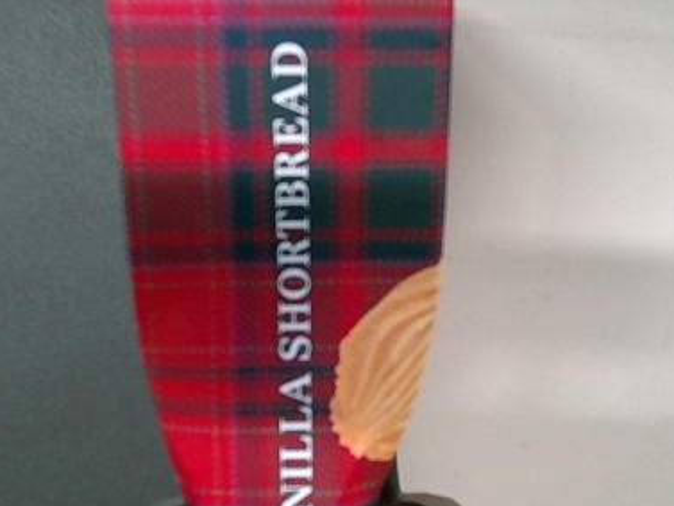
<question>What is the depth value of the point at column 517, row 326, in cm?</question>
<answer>approx. 22 cm</answer>
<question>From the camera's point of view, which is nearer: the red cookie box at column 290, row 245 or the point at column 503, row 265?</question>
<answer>the red cookie box at column 290, row 245</answer>
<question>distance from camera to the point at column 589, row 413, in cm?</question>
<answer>approx. 23 cm</answer>
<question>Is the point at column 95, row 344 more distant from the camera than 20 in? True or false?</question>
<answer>false</answer>
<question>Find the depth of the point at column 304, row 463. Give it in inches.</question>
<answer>approx. 4 in</answer>
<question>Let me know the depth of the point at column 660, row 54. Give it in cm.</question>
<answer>approx. 21 cm</answer>
